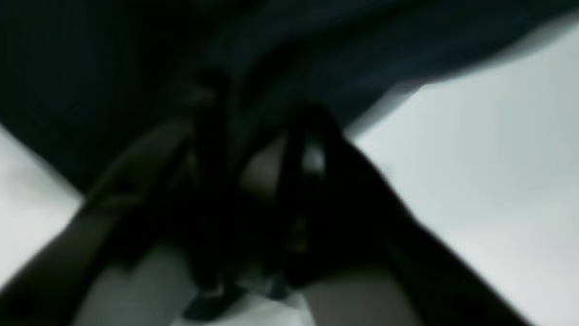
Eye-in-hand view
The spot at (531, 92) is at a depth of 25.6 cm.
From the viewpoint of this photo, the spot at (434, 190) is 26.7 cm away.
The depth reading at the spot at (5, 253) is 25.8 cm.
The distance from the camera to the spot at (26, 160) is 24.2 cm.
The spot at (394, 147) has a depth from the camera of 25.5 cm.
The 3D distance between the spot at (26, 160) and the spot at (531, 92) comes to 24.3 cm.
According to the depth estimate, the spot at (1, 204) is 24.9 cm from the camera.
